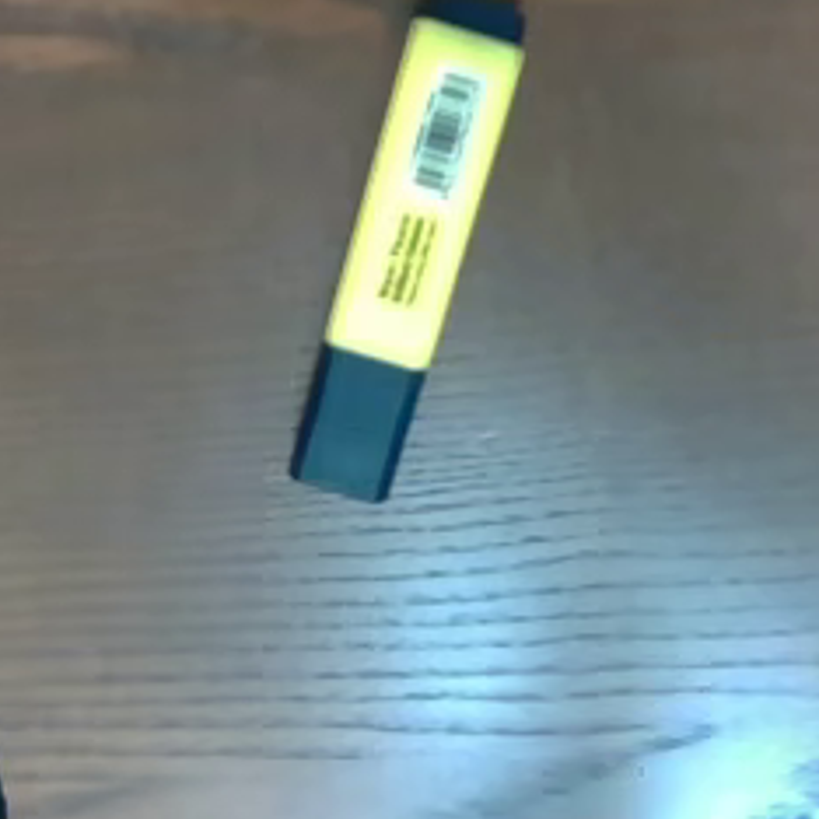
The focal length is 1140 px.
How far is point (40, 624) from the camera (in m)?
0.288
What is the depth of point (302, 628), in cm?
28.7
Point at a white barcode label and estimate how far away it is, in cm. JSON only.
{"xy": [442, 131], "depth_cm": 24.9}
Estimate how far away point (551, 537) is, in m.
0.283
